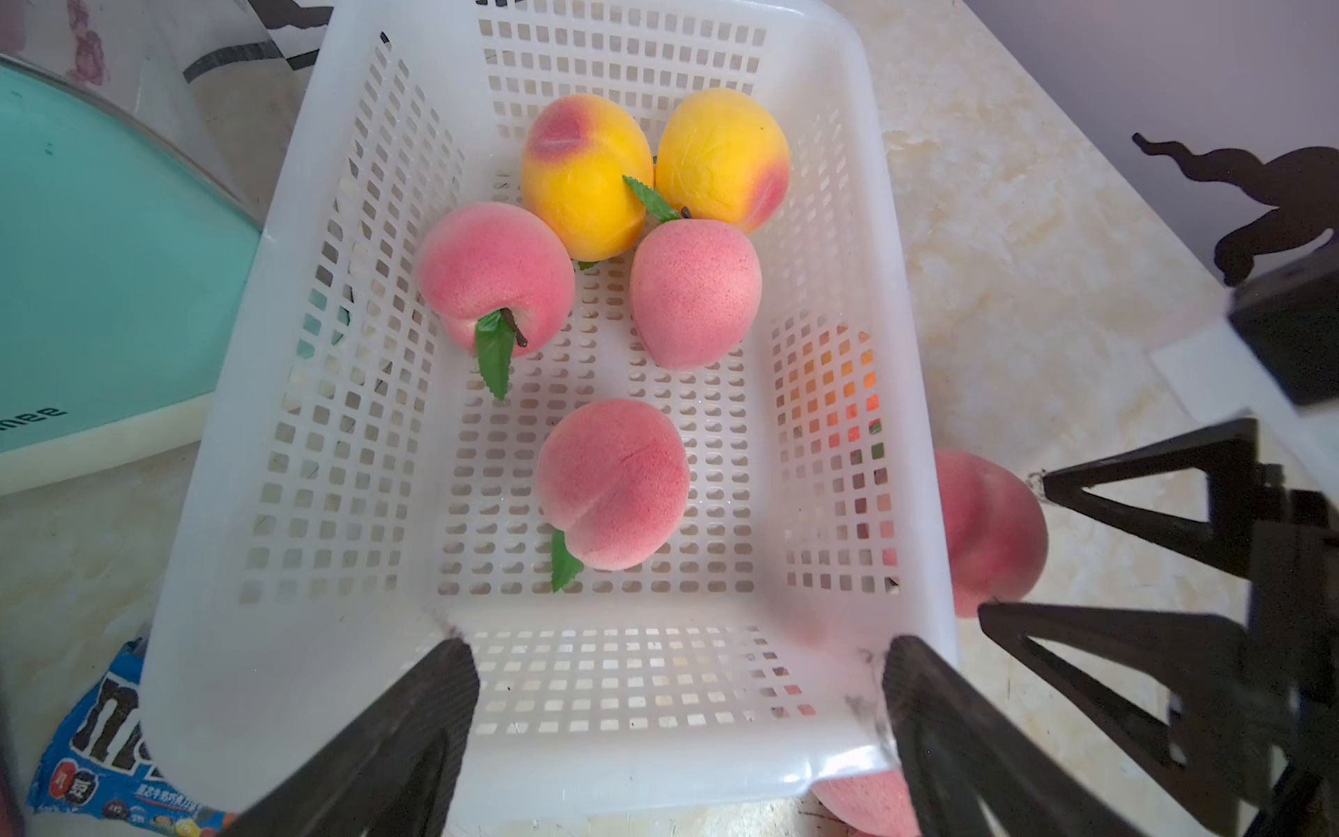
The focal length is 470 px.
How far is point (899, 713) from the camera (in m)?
0.091
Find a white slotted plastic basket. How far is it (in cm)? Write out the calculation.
Position in the image: (681, 684)
Opposite edges: (212, 412), (925, 412)
Apparent size = 925 - 212 = 713 px
Actual size: about 26.2 cm
Depth = focal length * actual size / apparent size = 470 * 26.2 / 713 = 17.3 cm
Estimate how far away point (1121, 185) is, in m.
0.406
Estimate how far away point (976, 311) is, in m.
0.343
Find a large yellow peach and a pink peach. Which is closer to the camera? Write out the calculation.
Large yellow peach: at (588, 146), depth: about 24.1 cm
Pink peach: at (611, 469), depth: about 19.3 cm
Comparison: 19.3 < 24.1
Closer to the camera: pink peach
